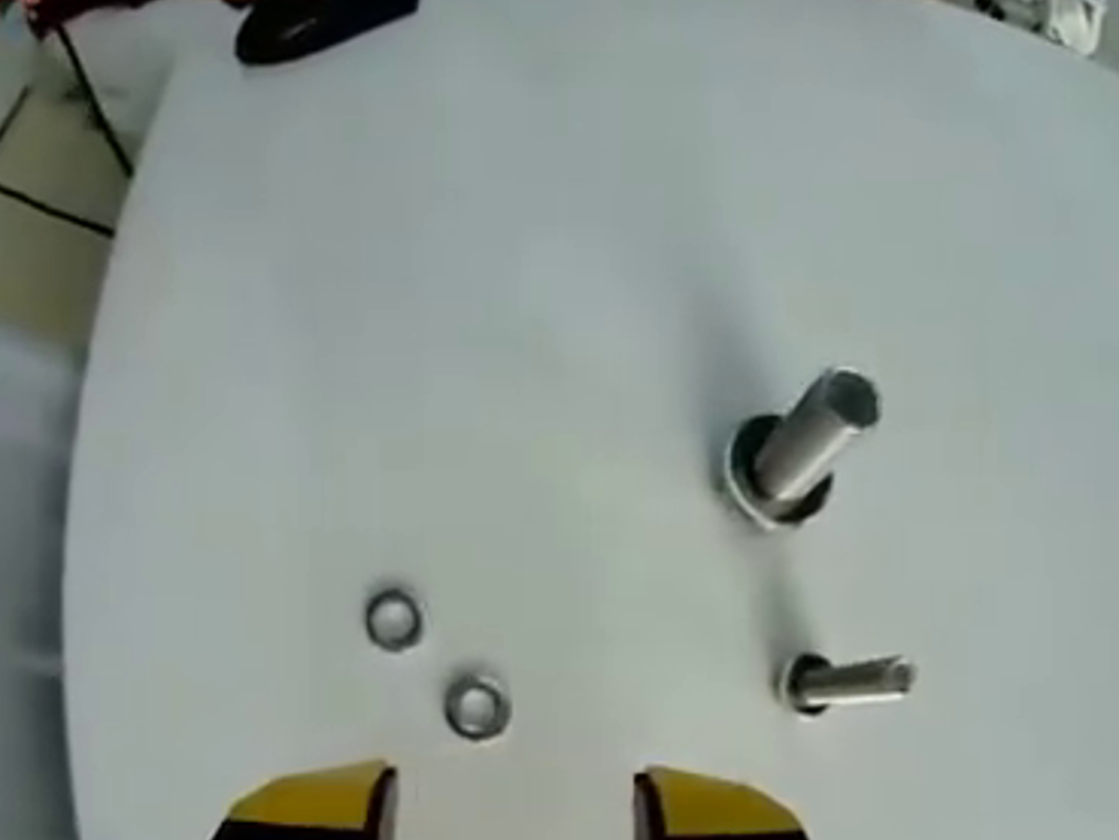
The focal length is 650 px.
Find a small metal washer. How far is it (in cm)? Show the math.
Pixel: (474, 695)
Endpoints: (451, 682), (503, 733)
Size in the image = sqrt((503 - 451)^2 + (733 - 682)^2) = 73 px
Physical size ≈ 2.2 cm
Depth = focal length * physical size / size in the image = 650 * 2.2 / 73 = 19.6 cm
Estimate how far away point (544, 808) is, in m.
0.171
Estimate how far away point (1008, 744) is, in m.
0.159
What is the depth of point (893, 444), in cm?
19.8
